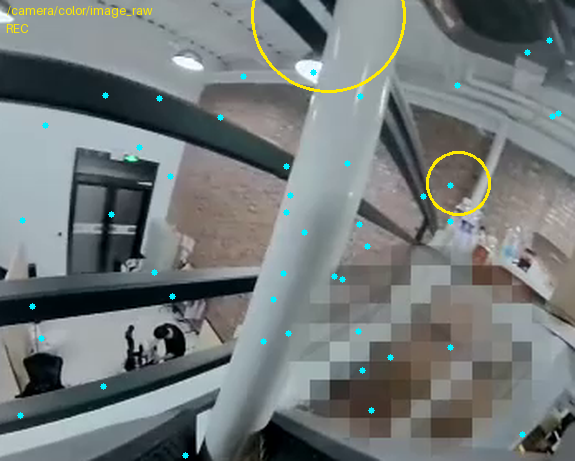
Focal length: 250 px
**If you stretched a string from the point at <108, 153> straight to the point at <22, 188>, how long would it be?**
The real-world distance between the point at <108, 153> and the point at <22, 188> is approximately 1.82 metres.

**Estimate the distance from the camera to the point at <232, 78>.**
The camera sees the point at <232, 78> at a depth of 4.91 metres.

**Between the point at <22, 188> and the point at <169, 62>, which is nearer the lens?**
Comparing the point at <169, 62> and the point at <22, 188>, the smaller distance from the camera belongs to the point at <22, 188>.

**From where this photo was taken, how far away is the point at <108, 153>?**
The point at <108, 153> lies at roughly 4.27 metres from the camera.

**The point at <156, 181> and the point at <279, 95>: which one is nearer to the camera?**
Of the point at <156, 181> and the point at <279, 95>, the camera is closer to the point at <279, 95>.

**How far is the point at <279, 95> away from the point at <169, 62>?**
As the crow flies, the point at <279, 95> to the point at <169, 62> is 2.41 metres.

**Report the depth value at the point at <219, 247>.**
By my estimate, the point at <219, 247> is 4.85 metres from the camera.

